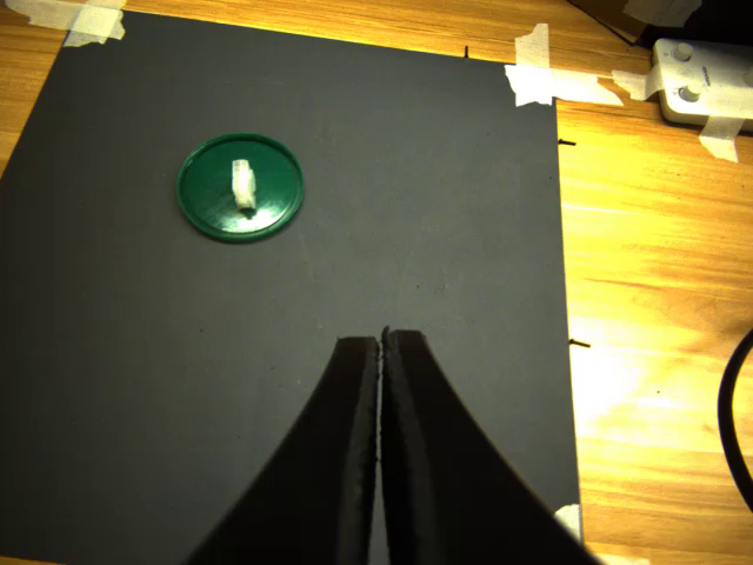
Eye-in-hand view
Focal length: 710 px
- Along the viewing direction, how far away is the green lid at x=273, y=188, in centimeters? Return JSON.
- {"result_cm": 40.1}
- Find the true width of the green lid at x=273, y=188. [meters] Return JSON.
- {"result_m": 0.069}
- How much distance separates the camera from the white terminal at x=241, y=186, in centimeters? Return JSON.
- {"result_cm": 37.5}
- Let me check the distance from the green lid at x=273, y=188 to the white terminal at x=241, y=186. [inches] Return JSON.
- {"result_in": 1.1}
